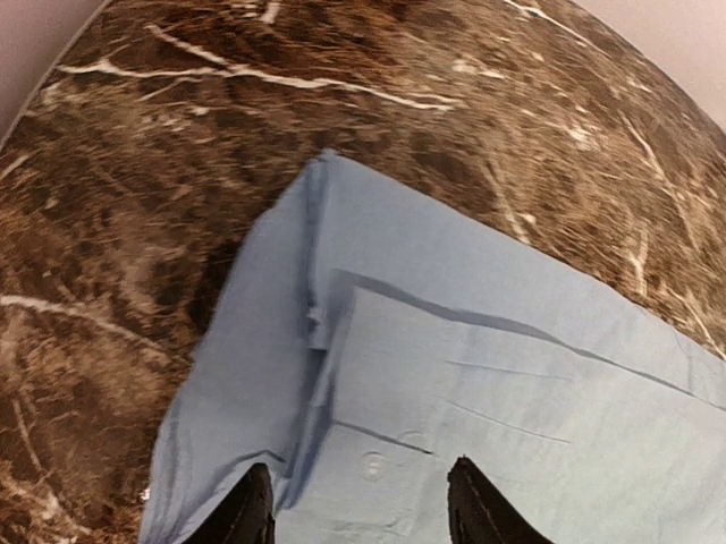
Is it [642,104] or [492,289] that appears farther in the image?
[642,104]

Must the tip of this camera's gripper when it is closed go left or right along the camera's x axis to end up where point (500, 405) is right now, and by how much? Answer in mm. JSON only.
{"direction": "right", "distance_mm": 79}

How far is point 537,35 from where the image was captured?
0.298 metres

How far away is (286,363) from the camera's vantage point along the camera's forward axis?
0.565 feet

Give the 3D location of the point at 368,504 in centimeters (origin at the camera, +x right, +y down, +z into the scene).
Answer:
(0.7, 11.5, 16.9)

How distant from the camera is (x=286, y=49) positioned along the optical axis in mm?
231

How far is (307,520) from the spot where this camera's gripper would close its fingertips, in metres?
0.100

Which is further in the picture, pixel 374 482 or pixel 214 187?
pixel 214 187

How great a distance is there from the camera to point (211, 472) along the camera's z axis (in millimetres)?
159

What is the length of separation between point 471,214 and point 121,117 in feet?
0.738

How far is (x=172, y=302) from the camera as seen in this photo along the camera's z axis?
18.2 centimetres

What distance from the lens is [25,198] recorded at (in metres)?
0.172

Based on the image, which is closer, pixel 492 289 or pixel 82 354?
pixel 82 354

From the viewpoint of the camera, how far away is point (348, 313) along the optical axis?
185mm

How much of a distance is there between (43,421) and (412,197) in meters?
0.239

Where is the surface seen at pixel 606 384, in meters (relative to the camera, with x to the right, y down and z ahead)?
(0.167, 0.074, 0.212)

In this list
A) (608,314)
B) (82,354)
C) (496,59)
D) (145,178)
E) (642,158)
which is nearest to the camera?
(82,354)

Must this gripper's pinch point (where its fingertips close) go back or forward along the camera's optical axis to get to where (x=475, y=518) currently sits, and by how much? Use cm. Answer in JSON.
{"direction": "back", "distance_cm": 2.5}

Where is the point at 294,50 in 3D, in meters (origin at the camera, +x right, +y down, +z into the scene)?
(-0.040, -0.151, 0.232)

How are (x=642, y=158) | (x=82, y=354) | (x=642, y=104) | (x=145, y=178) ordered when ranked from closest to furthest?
(x=82, y=354)
(x=145, y=178)
(x=642, y=158)
(x=642, y=104)

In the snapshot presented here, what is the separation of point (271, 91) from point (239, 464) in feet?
0.691

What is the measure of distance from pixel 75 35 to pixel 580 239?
404mm

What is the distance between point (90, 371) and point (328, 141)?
0.606 ft

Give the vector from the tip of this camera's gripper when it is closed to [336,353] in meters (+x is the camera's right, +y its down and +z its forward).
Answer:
(-0.010, -0.017, 0.087)

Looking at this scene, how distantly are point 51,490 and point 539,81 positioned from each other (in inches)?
17.70

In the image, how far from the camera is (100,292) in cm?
17.4

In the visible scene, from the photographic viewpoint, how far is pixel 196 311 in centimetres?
18.4
